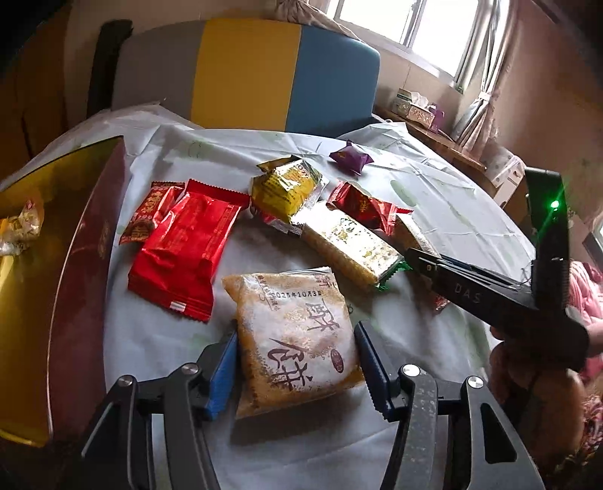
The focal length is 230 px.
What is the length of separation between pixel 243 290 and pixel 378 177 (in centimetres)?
30.1

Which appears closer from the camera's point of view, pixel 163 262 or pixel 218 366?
pixel 218 366

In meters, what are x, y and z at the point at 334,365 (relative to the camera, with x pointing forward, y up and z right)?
(0.099, -0.048, 0.016)

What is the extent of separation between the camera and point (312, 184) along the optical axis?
0.210 m

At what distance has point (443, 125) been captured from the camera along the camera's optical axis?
4.027 ft

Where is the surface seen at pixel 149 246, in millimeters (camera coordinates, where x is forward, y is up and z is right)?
(131, 11, -100)

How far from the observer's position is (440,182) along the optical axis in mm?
413

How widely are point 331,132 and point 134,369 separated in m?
0.999

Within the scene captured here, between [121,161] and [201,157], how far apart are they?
0.351 feet

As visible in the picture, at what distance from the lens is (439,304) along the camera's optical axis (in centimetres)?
17.3

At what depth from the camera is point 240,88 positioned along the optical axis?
2.184 feet

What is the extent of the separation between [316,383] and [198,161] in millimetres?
270

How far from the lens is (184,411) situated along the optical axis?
2.04 inches

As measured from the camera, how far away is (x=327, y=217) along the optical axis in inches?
7.60

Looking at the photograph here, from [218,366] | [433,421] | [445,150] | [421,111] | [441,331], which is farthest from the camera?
[421,111]

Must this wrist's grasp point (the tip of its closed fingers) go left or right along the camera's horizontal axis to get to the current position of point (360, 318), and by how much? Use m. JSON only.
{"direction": "right", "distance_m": 0.043}

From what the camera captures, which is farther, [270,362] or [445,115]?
[445,115]

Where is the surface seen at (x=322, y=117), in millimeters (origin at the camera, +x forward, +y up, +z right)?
(808, 593, 96)

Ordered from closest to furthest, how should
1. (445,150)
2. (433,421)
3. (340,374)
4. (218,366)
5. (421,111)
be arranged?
(433,421) → (218,366) → (340,374) → (445,150) → (421,111)

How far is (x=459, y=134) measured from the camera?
1155 millimetres

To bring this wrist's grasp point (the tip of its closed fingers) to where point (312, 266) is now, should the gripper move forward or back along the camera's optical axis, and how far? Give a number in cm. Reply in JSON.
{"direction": "forward", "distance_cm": 4.6}

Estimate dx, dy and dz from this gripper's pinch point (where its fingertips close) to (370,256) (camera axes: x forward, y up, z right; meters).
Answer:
(0.041, 0.039, 0.055)

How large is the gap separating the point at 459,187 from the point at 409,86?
1116 mm

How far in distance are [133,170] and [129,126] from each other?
0.694ft

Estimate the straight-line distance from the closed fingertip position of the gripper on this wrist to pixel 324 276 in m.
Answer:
0.032

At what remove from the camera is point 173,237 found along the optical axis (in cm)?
14.3

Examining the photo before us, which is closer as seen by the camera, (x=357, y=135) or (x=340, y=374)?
(x=340, y=374)
